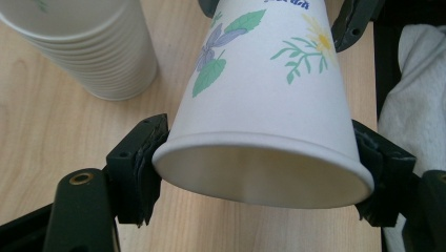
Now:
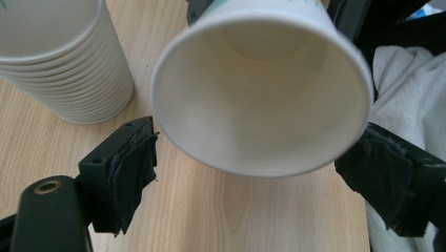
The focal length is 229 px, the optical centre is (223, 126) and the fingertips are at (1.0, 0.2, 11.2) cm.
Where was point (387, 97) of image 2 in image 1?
[411, 78]
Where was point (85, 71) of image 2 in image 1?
[112, 53]
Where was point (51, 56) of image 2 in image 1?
[80, 37]
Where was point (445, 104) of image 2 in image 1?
out of view
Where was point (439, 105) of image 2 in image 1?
out of view
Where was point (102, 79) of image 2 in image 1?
[130, 58]
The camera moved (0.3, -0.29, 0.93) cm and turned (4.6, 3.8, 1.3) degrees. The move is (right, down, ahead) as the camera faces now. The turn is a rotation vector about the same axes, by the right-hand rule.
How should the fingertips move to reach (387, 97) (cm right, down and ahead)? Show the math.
Same point in image 1: (411, 78)
Lens distortion: small
Corrected for the turn = (411, 78) rotated by (-4.6, -3.8, -1.3) degrees = (384, 95)
Shift in x = 384 - 387 = -3 px, too small to triangulate
Depth by eye ≈ 24.8 cm
Right of the camera ≈ 18.0 cm
Down from the camera ≈ -3.2 cm
Offset = (right, down, depth) - fingertips = (18.0, -3.2, 24.8) - (1.0, 0.2, 11.2) = (17.0, -3.4, 13.6) cm
Between the fingers? no
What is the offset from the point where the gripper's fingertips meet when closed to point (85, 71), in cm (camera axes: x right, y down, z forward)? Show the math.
Same point in image 1: (112, 53)
Lens distortion: small
Corrected for the turn = (112, 53) rotated by (-4.6, -3.8, -1.3) degrees = (94, 73)
Shift in x = 94 - 85 = 9 px, too small to triangulate
Depth by eye ≈ 13.3 cm
Right of the camera = (x - centre x) × depth / focal length = (85 - 223) × 13.3 / 229 = -8.0 cm
Down from the camera = (y - centre y) × depth / focal length = (71 - 126) × 13.3 / 229 = -3.2 cm
Offset = (right, down, depth) - fingertips = (-8.0, -3.2, 13.3) - (1.0, 0.2, 11.2) = (-9.0, -3.4, 2.1) cm
Between the fingers? no
